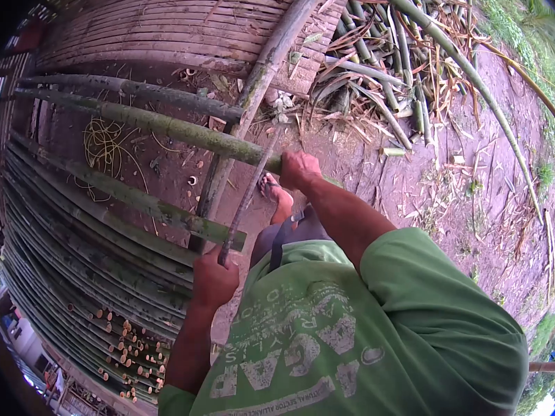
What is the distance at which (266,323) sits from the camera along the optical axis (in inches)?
10.01

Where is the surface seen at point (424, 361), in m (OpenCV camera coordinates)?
(0.101, 0.108, 0.092)

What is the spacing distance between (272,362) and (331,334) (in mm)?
73

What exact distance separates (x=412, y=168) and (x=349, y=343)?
4.434 feet

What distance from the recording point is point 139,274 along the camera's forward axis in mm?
627

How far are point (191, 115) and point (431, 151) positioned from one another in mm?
1547

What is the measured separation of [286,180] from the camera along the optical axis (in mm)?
480

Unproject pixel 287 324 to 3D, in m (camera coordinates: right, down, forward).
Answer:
(0.011, 0.142, 0.234)

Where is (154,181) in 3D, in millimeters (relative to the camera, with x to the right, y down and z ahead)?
(-767, -163, 1162)

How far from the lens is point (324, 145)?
112.2 cm

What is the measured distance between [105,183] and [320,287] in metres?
0.697

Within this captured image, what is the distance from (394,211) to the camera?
1.252m

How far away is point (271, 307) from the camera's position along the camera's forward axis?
279mm

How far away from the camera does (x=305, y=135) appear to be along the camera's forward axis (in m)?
1.101

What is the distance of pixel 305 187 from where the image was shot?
428 millimetres

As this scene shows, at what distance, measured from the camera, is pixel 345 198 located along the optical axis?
32.6 centimetres

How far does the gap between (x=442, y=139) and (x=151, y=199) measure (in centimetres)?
166.4

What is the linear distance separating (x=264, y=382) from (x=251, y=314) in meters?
0.127
